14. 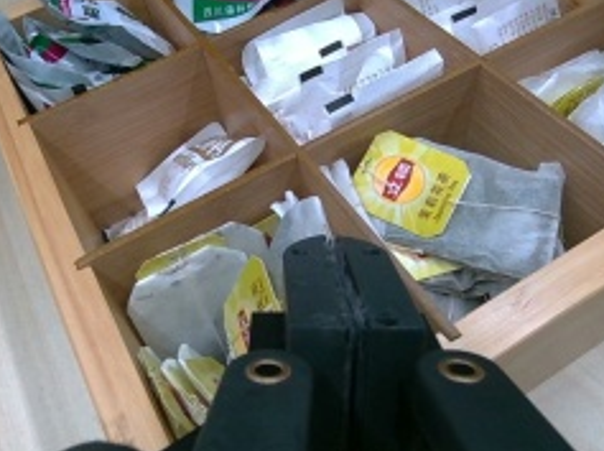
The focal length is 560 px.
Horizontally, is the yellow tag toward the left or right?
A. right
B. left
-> A
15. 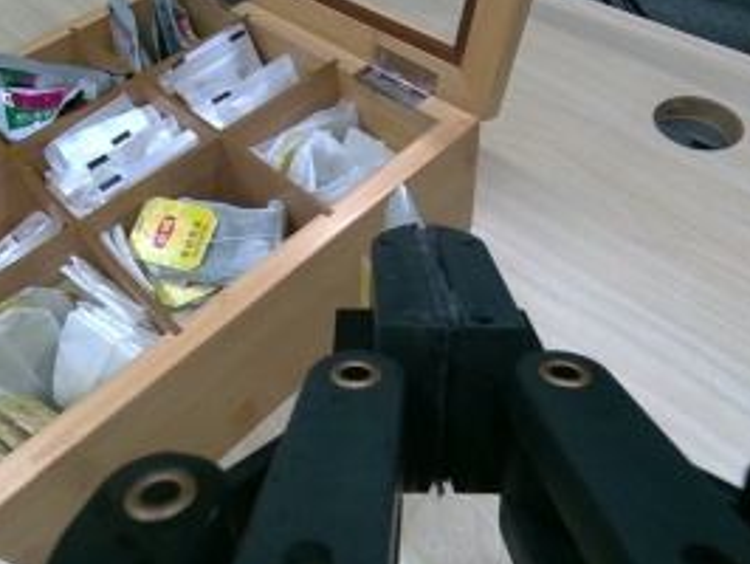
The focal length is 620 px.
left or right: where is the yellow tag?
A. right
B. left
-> B
